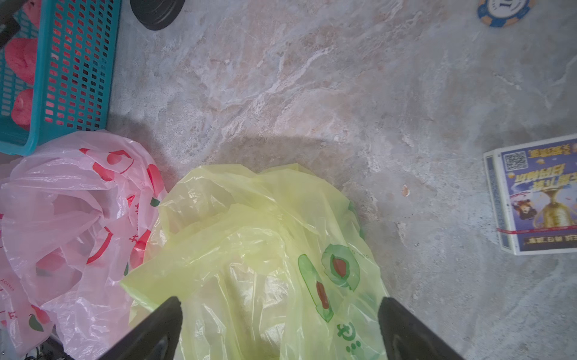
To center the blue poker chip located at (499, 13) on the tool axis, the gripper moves 21.0 centimetres to the right and 14.3 centimetres up.
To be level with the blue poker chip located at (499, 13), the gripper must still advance 18.5 centimetres.
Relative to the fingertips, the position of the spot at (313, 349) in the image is lower.
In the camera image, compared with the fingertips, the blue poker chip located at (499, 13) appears higher.
